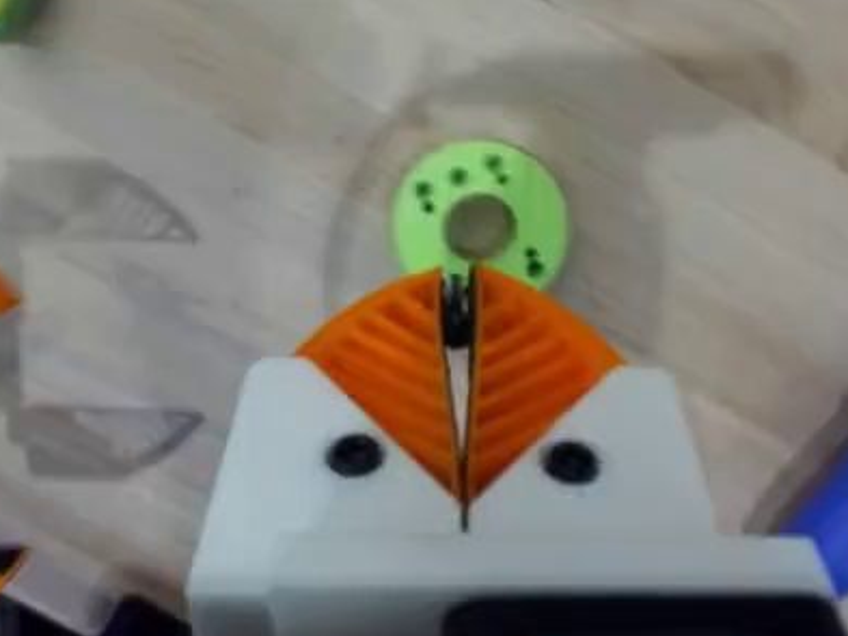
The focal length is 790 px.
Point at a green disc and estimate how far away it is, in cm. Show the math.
Location: (480, 210)
Edges: (396, 200), (565, 220)
Size in pixels = sqrt((565 - 396)^2 + (220 - 200)^2) = 170 px
Actual size: about 8.6 cm
Depth = focal length * actual size / size in pixels = 790 * 8.6 / 170 = 40.0 cm
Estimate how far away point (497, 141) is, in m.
0.411
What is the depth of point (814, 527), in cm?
40.8
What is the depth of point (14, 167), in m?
0.421
